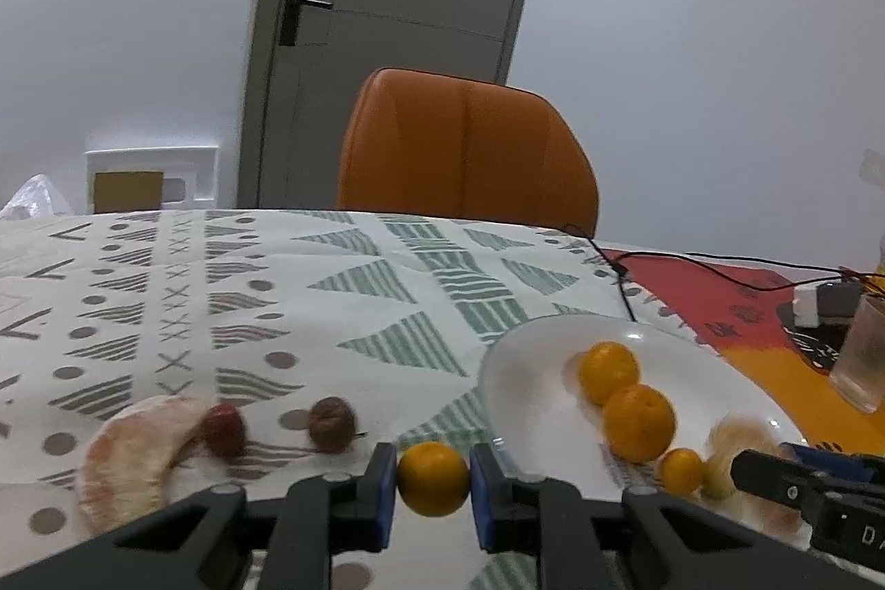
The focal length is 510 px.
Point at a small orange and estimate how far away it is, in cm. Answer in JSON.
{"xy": [610, 367], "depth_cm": 28.8}
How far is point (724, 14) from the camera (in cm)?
80.6
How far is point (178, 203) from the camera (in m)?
1.495
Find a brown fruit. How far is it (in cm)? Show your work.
Pixel: (332, 422)
Edge pixels: (332, 396), (332, 453)
Span in the image = 453 − 396 = 57 px
Real span ≈ 2.7 cm
Depth = focal length × real span ÷ span in the image = 510 × 2.7 ÷ 57 = 24.2 cm
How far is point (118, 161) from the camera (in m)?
1.341
